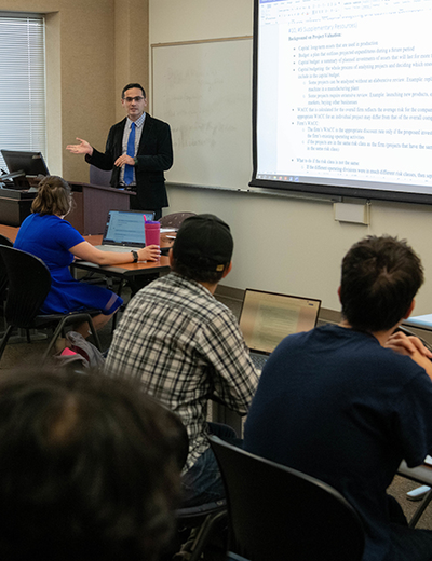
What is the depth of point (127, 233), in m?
3.91
